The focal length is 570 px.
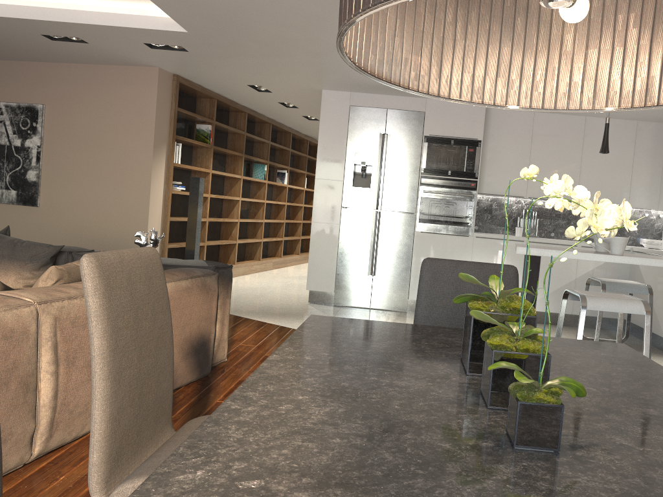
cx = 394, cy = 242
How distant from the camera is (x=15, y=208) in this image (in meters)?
6.60

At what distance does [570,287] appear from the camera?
6635 millimetres

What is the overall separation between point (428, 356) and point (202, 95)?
6676 mm

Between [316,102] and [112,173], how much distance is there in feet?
8.59

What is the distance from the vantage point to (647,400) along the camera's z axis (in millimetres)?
1241

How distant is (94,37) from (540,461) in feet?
18.8

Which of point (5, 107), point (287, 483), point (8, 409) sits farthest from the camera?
point (5, 107)

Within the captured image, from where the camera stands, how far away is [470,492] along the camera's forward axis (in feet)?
2.44

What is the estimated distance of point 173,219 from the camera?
6721mm

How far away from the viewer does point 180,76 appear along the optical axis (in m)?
6.56

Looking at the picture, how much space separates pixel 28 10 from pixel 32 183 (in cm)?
236

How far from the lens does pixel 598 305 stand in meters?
2.81

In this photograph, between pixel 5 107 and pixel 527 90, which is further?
pixel 5 107

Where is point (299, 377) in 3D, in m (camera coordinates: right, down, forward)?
(-0.20, 0.28, 1.18)

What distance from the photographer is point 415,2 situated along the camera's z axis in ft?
2.70

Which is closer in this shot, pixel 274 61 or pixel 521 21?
pixel 521 21

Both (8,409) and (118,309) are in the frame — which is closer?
(118,309)

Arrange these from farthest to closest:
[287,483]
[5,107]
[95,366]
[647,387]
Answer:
[5,107], [647,387], [95,366], [287,483]

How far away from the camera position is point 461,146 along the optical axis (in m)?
6.61

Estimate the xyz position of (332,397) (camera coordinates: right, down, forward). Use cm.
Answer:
(-12, 29, 107)

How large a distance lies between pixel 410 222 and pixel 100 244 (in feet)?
11.5

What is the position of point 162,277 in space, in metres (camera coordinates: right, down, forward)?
(-0.65, 0.10, 1.60)

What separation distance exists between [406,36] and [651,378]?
105cm
